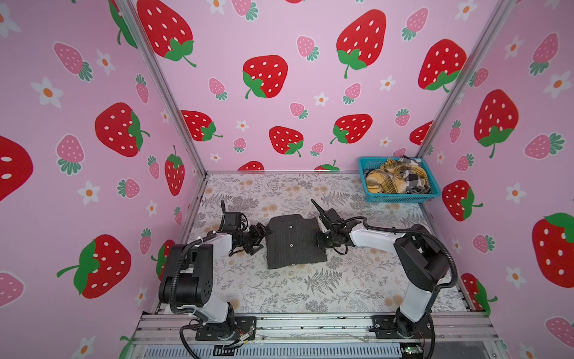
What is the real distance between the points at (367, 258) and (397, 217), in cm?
28.0
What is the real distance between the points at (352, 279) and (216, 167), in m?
0.908
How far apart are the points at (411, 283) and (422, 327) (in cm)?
37.0
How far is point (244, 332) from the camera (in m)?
0.738
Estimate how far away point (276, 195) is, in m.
1.132
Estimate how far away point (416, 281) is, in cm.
50.8
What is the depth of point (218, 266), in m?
0.896
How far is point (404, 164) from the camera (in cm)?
111.1
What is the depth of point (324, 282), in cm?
85.8
